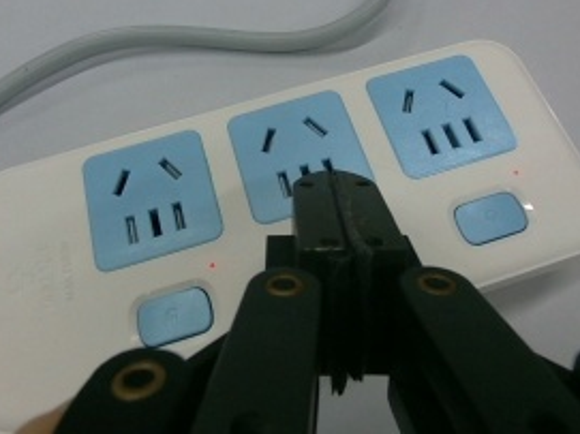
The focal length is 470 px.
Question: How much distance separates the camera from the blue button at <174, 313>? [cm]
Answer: 11.4

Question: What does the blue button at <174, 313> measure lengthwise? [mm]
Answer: 19

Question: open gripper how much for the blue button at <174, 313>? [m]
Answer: 0.011

